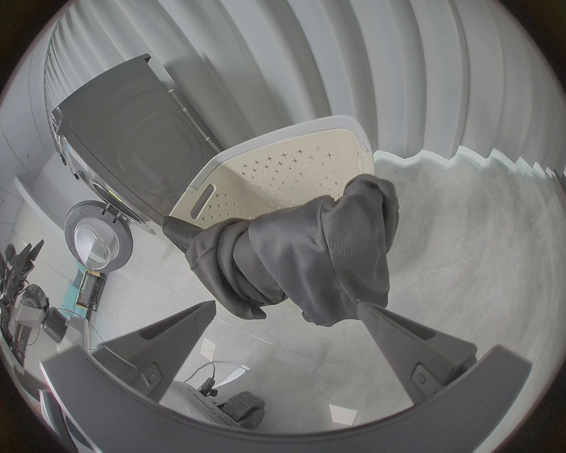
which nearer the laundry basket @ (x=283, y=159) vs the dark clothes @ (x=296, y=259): dark clothes
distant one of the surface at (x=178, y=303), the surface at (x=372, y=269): surface at (x=178, y=303)
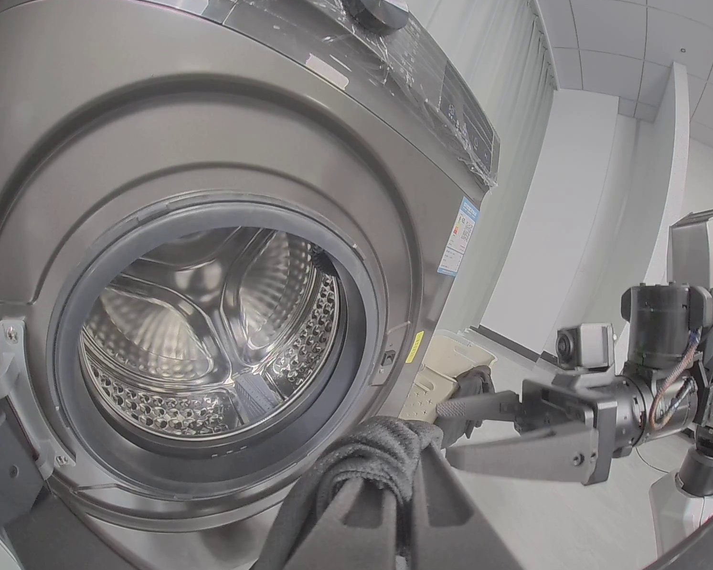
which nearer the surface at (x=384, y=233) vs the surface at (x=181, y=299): surface at (x=384, y=233)
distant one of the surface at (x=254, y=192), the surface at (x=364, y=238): surface at (x=364, y=238)
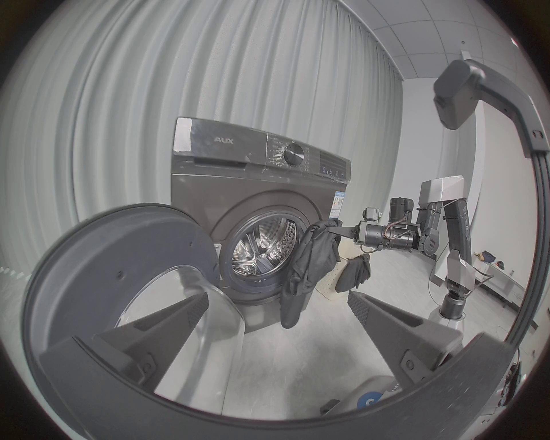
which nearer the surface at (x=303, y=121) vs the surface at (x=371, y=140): surface at (x=303, y=121)
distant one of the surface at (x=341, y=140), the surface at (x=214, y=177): surface at (x=341, y=140)
